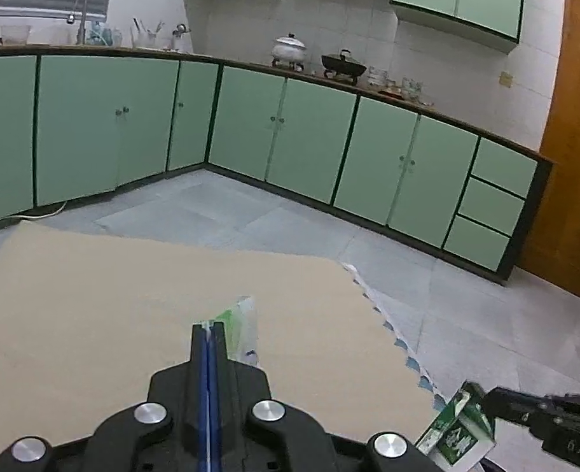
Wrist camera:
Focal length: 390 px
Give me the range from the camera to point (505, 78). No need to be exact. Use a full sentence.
Point (505, 78) is at a depth of 214 cm.

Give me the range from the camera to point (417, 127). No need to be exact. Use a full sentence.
Point (417, 127) is at a depth of 200 cm.

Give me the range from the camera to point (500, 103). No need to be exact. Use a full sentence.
Point (500, 103) is at a depth of 221 cm.

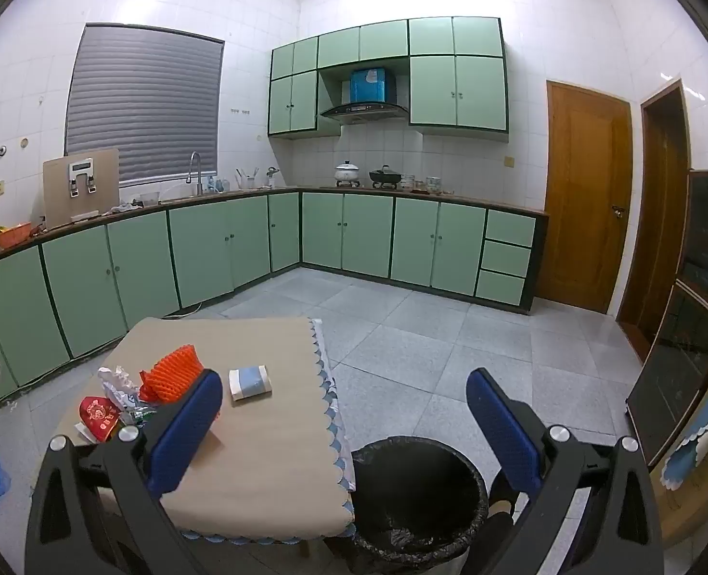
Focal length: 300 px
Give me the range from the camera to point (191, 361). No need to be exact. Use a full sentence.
Point (191, 361) is at a depth of 45 cm.

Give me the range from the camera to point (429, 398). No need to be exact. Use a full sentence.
Point (429, 398) is at a depth of 119 cm.

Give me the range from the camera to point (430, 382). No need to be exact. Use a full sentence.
Point (430, 382) is at a depth of 129 cm.

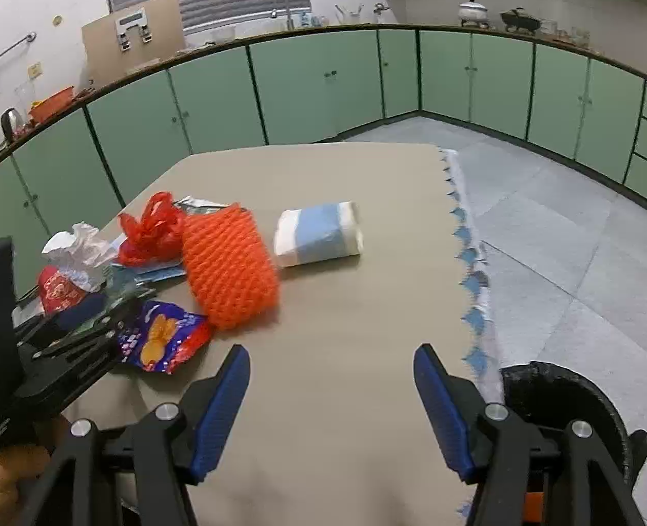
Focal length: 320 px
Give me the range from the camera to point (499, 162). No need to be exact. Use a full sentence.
Point (499, 162) is at a depth of 151 cm.

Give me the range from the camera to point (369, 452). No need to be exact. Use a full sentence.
Point (369, 452) is at a depth of 16 cm.

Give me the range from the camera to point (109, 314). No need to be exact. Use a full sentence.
Point (109, 314) is at a depth of 20 cm.

